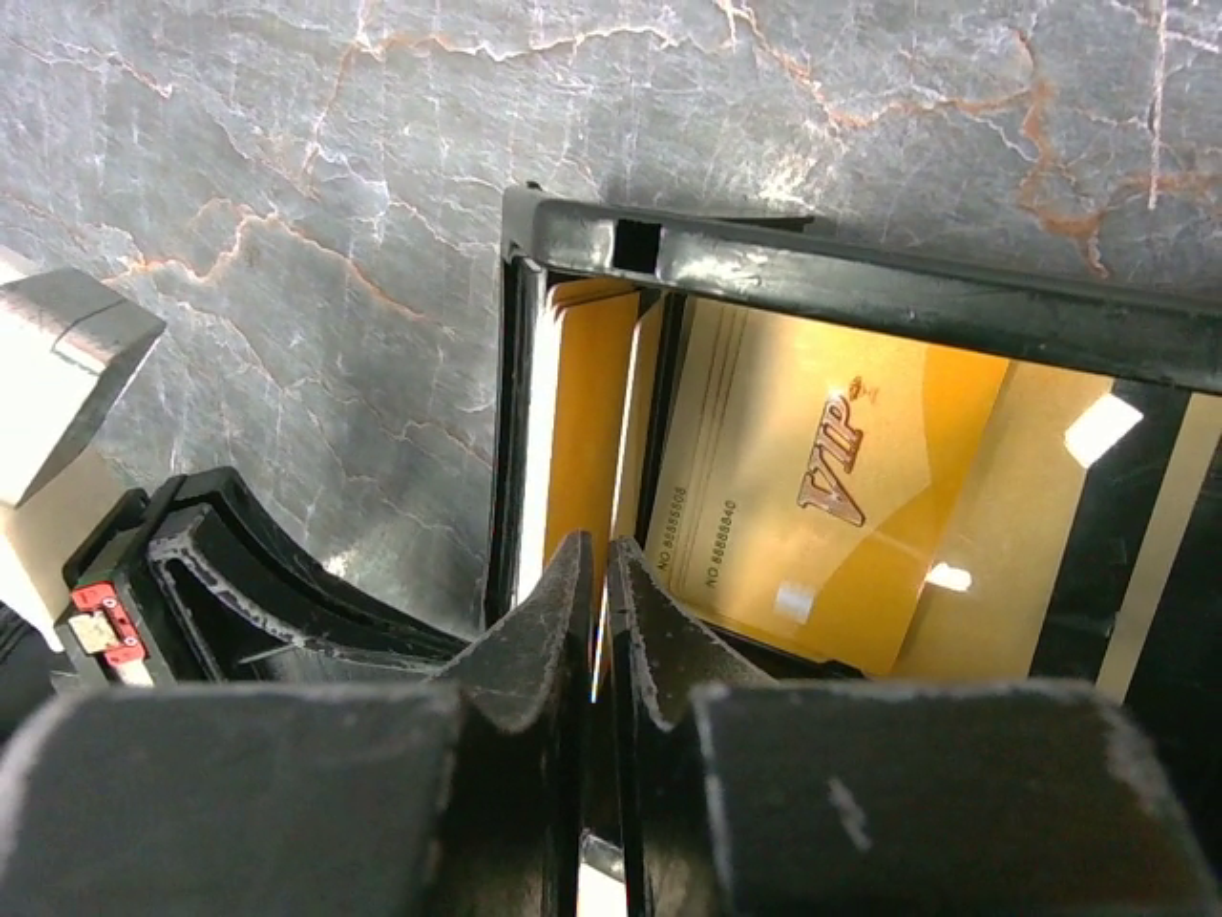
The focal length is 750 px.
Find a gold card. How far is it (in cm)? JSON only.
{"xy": [821, 444], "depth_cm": 16.7}
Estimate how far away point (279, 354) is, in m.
0.26
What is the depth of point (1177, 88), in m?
0.13
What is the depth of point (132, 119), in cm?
26.3
